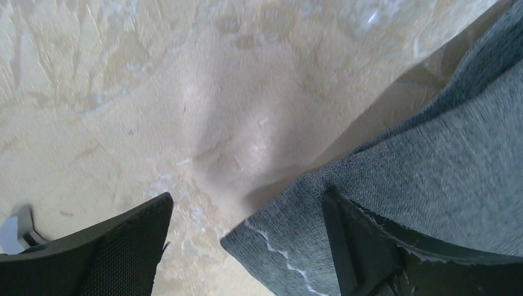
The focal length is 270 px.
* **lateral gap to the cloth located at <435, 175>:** Right: 0.090 metres
